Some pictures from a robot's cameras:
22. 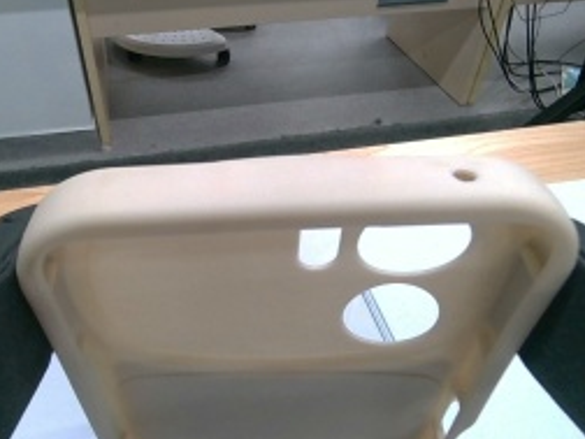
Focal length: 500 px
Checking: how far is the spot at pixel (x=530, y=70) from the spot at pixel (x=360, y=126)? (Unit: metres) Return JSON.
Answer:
{"result_m": 0.6}
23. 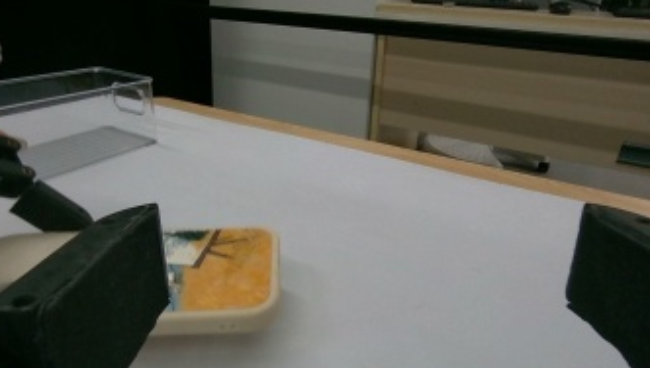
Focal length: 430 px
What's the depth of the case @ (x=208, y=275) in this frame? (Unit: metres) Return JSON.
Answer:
{"result_m": 0.2}
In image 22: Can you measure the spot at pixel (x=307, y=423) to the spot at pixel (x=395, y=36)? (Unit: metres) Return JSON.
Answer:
{"result_m": 2.1}
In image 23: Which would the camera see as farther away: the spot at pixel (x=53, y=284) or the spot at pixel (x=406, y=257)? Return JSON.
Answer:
{"result": "spot at pixel (x=406, y=257)"}
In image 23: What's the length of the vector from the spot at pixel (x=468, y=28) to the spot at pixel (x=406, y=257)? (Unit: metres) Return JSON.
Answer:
{"result_m": 0.9}
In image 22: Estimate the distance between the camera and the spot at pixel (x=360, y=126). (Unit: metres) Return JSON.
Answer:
{"result_m": 1.6}
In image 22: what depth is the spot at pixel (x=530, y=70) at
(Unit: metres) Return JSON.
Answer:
{"result_m": 1.7}
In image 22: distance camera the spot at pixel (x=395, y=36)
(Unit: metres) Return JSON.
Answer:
{"result_m": 2.0}
